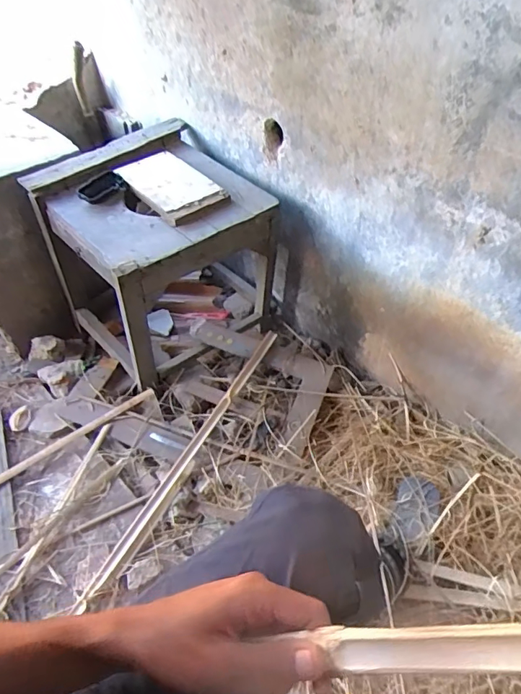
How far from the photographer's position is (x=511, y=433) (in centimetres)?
105.2

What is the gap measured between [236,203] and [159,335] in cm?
48.8

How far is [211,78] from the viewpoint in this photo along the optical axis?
44.32 inches

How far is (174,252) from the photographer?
3.236 ft

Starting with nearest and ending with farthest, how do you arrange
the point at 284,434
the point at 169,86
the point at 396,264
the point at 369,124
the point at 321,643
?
the point at 321,643, the point at 369,124, the point at 396,264, the point at 284,434, the point at 169,86

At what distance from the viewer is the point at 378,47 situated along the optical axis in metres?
0.806

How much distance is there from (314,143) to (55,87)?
0.984 m

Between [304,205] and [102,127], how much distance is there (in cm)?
86.0

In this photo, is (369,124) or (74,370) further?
(74,370)

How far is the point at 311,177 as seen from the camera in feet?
3.483

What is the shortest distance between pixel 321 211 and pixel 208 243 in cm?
27.8

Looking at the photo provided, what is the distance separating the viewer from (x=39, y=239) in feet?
3.931

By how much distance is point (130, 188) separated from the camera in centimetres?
111.7

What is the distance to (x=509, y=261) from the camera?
841 millimetres

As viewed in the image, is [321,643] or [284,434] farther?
[284,434]

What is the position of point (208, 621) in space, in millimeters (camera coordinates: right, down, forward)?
(-35, 184, 322)

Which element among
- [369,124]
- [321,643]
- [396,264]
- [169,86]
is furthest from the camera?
[169,86]

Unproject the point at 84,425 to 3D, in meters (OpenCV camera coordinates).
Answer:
(-0.427, 0.190, 1.162)

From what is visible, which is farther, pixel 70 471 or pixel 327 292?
pixel 327 292

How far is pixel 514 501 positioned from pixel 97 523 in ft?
2.849

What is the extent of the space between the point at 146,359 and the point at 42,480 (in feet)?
1.168

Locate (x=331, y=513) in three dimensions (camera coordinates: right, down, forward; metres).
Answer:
(0.073, 0.172, 0.496)

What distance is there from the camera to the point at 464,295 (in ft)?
3.105
